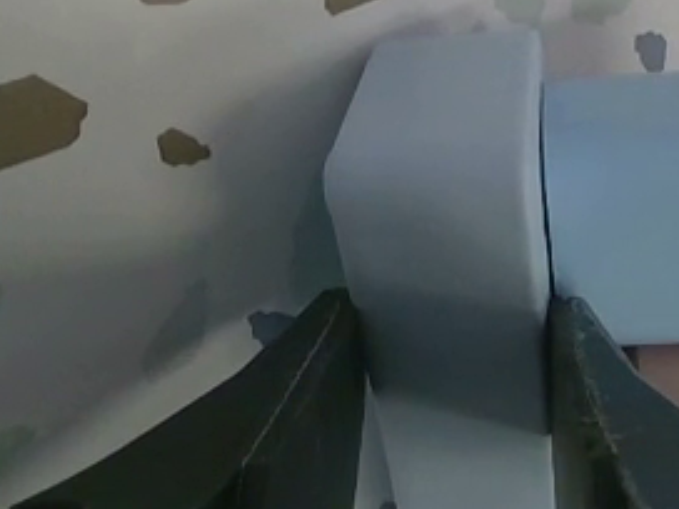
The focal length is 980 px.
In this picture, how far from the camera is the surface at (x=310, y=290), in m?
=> 0.17 meters
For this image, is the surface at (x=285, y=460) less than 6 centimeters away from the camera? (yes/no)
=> No
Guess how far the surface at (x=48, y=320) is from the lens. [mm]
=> 137 millimeters
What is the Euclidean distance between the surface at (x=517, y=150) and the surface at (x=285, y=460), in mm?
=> 54 millimeters
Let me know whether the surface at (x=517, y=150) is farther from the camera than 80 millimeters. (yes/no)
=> Yes
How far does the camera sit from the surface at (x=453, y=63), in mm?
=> 145 millimeters
